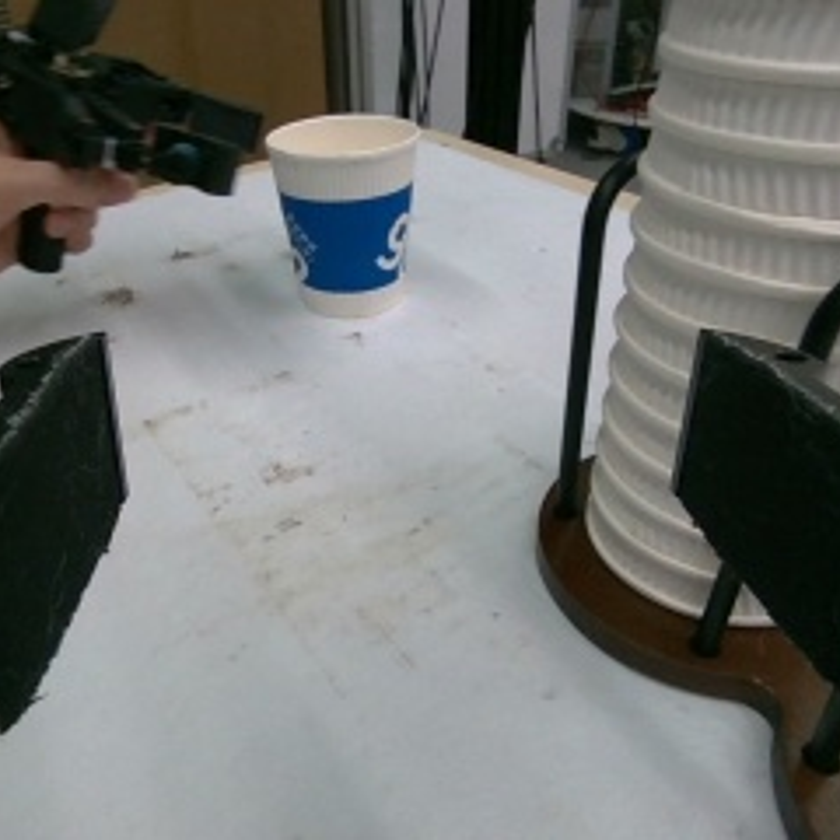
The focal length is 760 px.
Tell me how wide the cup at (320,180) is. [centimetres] approx. 6.3 centimetres
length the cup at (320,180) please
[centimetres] approx. 11.4 centimetres
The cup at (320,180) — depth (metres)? approx. 0.368 metres
